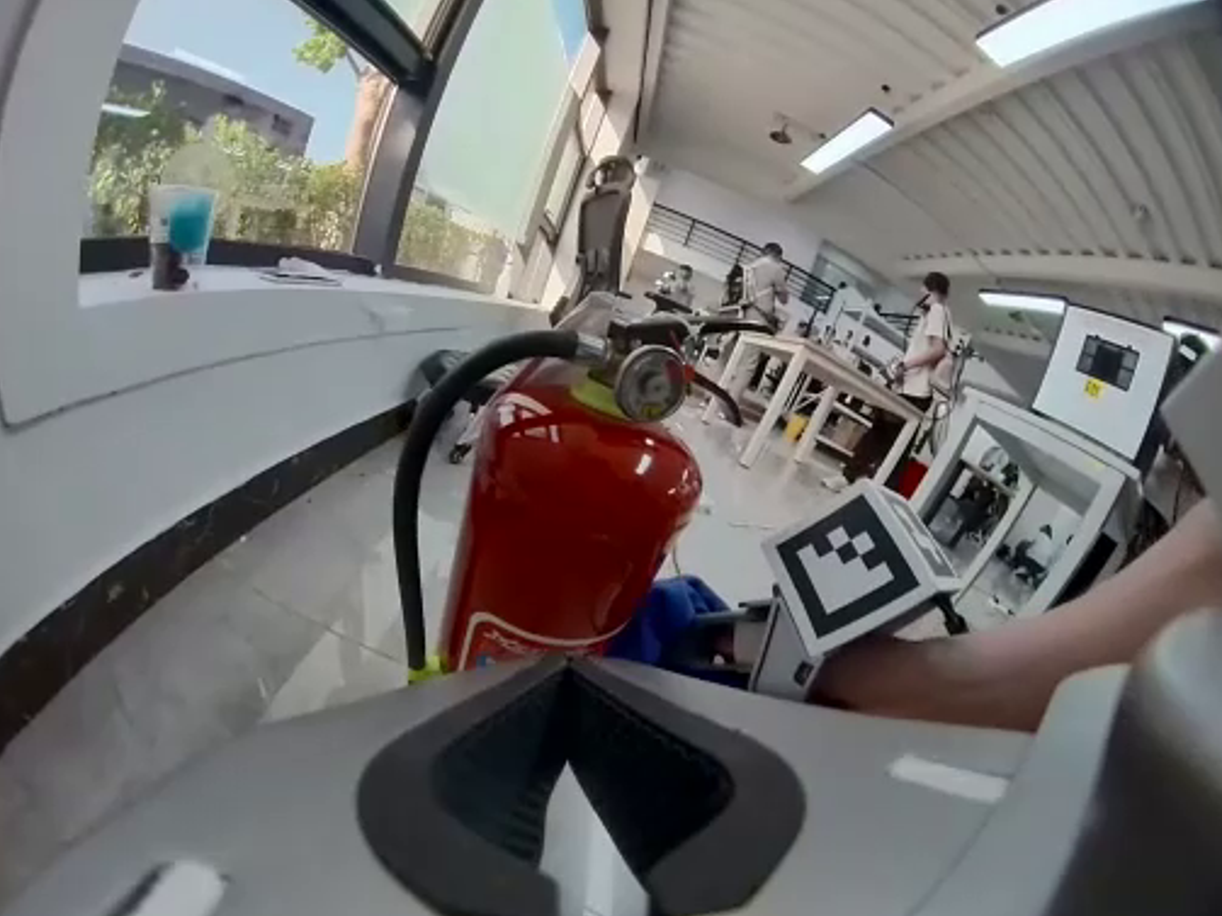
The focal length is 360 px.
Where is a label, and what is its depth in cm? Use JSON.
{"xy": [496, 640], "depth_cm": 19.9}
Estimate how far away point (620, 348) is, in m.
0.172
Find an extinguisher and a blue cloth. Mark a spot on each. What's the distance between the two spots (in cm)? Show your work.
Extinguisher: pixel (581, 492), depth ≈ 15.8 cm
Blue cloth: pixel (679, 601), depth ≈ 22.1 cm
Offset in the image plane ≈ 9.7 cm
Depth offset = 22.1 - 15.8 = 6.3 cm
Straight-line distance = √(offset in the image plane² + depth offset²) = √(9.7² + 6.3²) = 11.6 cm
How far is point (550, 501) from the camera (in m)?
0.163
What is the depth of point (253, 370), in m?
0.429
